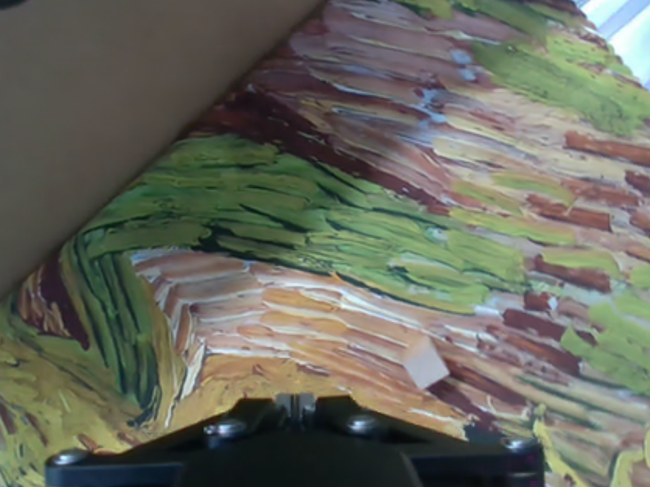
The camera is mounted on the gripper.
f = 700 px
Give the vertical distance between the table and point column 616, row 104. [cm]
Its height is 0.0 cm.
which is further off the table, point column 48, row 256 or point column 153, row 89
Point column 153, row 89 is higher.
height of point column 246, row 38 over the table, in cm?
Its height is 1.7 cm.
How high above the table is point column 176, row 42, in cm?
It's 5.0 cm up.
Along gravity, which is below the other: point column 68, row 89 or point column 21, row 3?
Point column 68, row 89 is lower.
